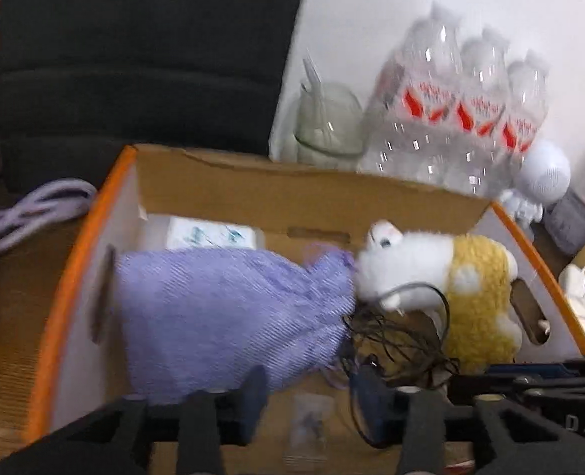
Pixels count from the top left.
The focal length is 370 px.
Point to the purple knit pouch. (223,311)
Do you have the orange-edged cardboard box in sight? yes
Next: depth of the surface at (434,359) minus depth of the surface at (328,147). -0.125 meters
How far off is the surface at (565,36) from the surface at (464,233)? 0.290 meters
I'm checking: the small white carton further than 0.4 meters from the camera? no
